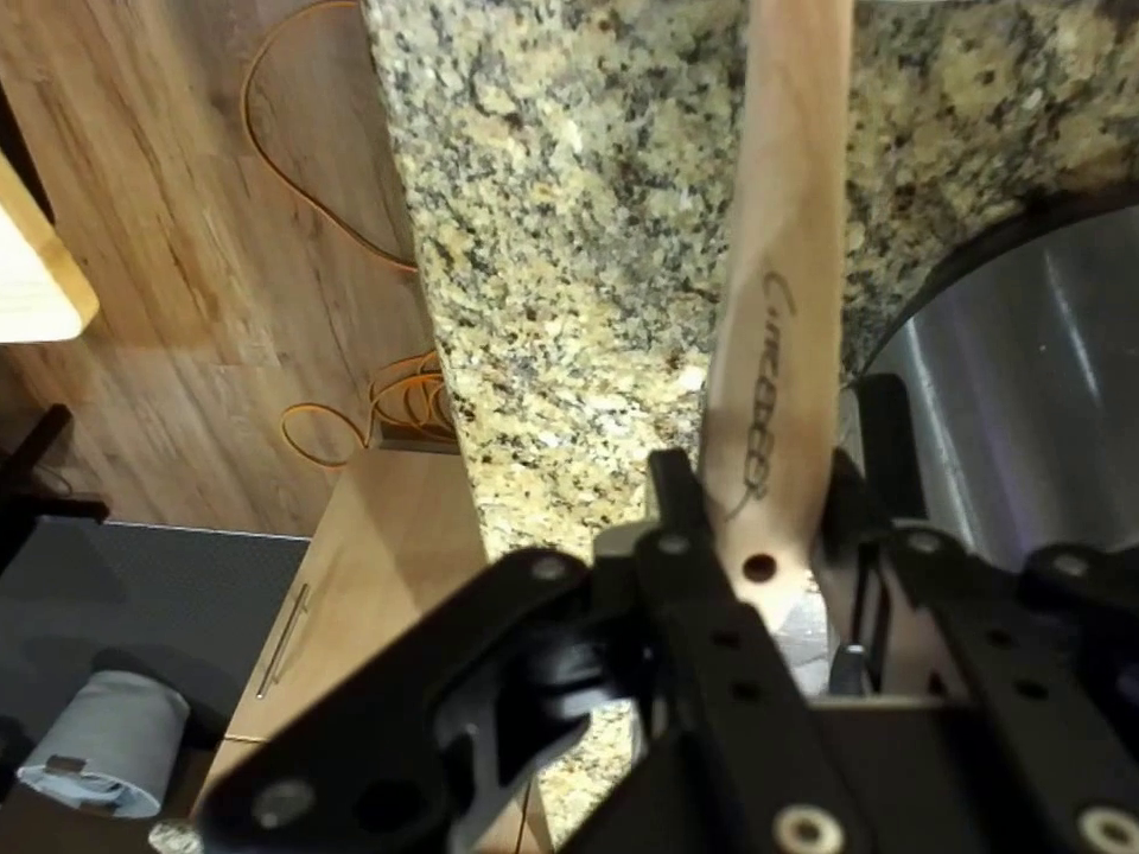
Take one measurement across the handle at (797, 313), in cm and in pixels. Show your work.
Real size ≈ 2.0 cm
Opposite edges: (724, 308), (839, 317)
Apparent size = √((839 − 724)² + (317 − 308)²) = 115 px
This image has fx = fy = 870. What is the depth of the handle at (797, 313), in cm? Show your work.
Distance = focal length × real size / apparent size = 870 × 2.0 / 115 = 15.1 cm
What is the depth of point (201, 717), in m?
3.103
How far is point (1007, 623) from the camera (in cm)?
10.1
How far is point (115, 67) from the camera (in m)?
1.329
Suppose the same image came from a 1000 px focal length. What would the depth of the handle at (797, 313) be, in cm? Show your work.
Distance = focal length × real size / apparent size = 1000 × 2.0 / 115 = 17.4 cm
